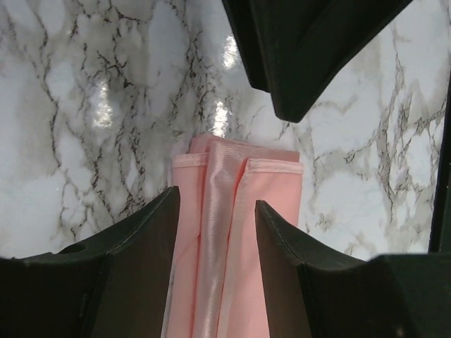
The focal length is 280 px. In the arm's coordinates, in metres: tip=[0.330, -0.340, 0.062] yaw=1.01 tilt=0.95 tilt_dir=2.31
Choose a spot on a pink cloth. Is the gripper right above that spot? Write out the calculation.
Pink cloth: pixel (218, 298)
Spot straight below the gripper: (205, 204)
Error right in the picture: about 0.011 m
Error up in the picture: about -0.062 m
Picture right, in the arm's axes = (cos(yaw), sin(yaw)) = (cos(1.01), sin(1.01)) = (0.532, 0.847)
Picture up, in the arm's axes = (-sin(yaw), cos(yaw)) = (-0.847, 0.532)
Move = error right * picture right + error up * picture up = 0.011 * (0.532, 0.847) + (-0.062) * (-0.847, 0.532) = (0.058, -0.024) m
Goal = tip + move = (0.330, -0.340) + (0.058, -0.024) = (0.388, -0.364) m
Length of the move = sqrt(0.058^2 + (-0.024)^2) = 0.063 m
Lined up (within 0.02 m)? 0.063 >= 0.02, so no
